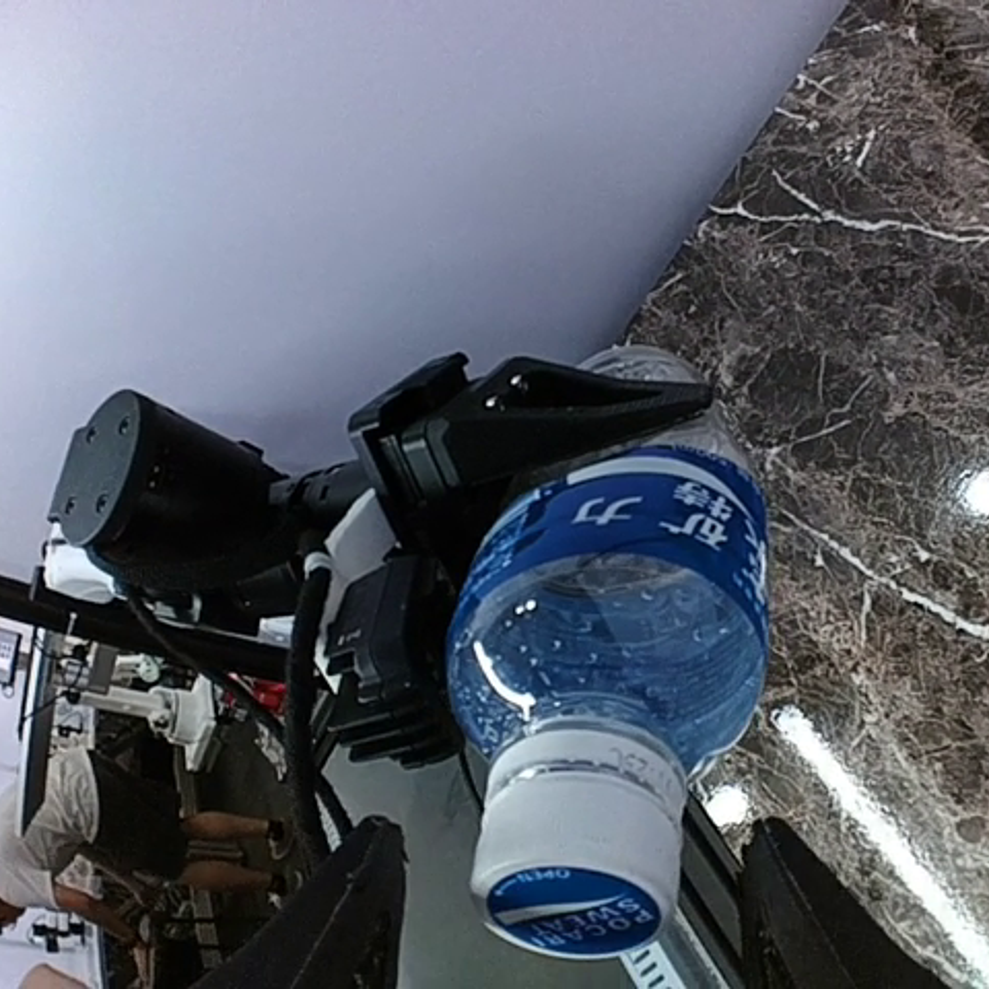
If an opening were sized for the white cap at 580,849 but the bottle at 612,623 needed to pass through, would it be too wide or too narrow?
too narrow

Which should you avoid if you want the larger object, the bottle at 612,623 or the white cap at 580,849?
the white cap

